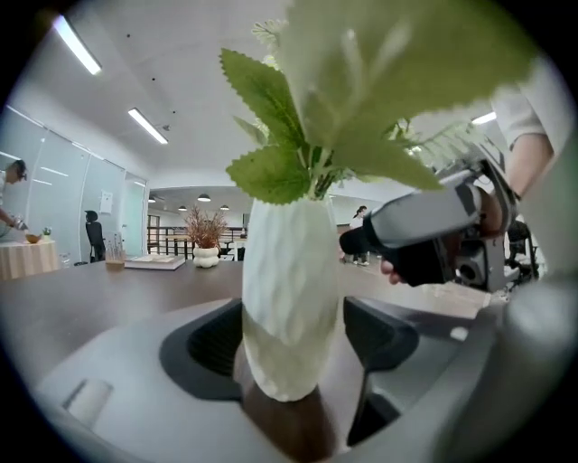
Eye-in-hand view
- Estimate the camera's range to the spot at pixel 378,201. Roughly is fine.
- 442 centimeters
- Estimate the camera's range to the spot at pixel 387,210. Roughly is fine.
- 7 centimeters
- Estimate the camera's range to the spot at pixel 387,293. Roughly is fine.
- 29 centimeters
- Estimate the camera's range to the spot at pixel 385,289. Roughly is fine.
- 32 centimeters
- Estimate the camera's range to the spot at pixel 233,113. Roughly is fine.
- 240 centimeters
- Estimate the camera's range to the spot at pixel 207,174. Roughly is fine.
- 320 centimeters
